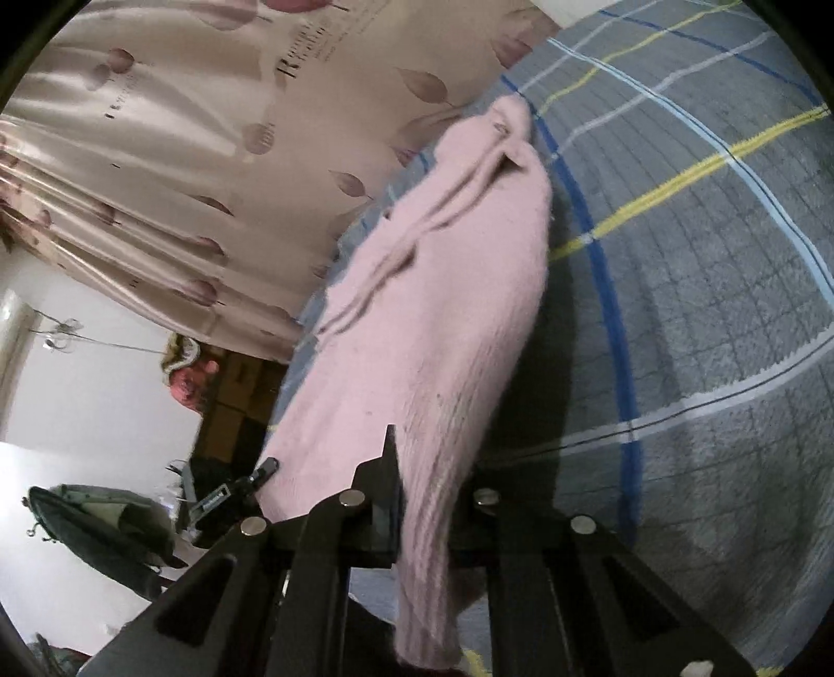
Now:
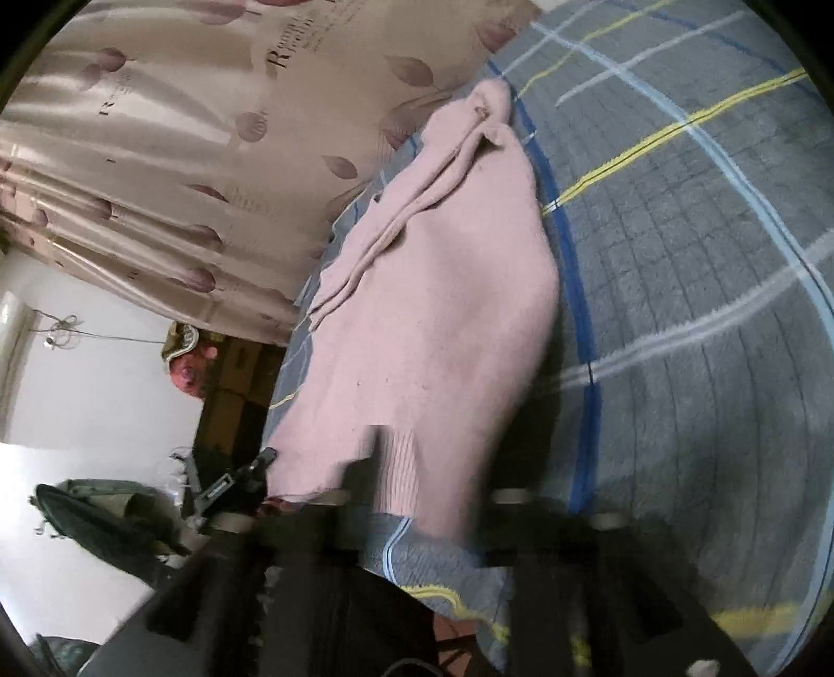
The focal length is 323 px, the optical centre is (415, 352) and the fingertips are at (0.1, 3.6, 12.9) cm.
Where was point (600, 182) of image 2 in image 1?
[641, 215]
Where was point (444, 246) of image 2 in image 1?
[457, 269]
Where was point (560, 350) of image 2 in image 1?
[597, 402]
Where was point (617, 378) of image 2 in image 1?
[660, 439]
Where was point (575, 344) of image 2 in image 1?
[614, 397]
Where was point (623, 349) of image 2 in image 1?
[667, 407]
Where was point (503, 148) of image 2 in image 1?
[525, 168]
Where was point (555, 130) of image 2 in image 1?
[584, 153]
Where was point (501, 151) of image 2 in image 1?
[524, 172]
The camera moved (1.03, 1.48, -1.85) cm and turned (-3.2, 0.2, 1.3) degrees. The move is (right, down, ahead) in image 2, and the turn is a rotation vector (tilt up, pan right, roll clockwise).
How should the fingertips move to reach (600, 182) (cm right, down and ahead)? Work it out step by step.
Same point in image 1: (641, 215)
Lens distortion: too large to triangulate
Depth ~ 14.5 cm
Right of the camera ~ 10.7 cm
Down from the camera ~ -9.9 cm
From the fingertips = (right, down, depth) - fingertips = (10.7, -9.9, 14.5) - (0.1, 3.6, 12.9) = (10.6, -13.5, 1.6) cm
Is that point where the fingertips would close? no
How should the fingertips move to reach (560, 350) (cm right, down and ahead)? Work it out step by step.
Same point in image 1: (597, 402)
Lens distortion: too large to triangulate
Depth ~ 13.9 cm
Right of the camera ~ 6.7 cm
Down from the camera ~ -0.1 cm
From the fingertips = (right, down, depth) - fingertips = (6.7, -0.1, 13.9) - (0.1, 3.6, 12.9) = (6.6, -3.7, 1.0) cm
Is that point where the fingertips would close? no
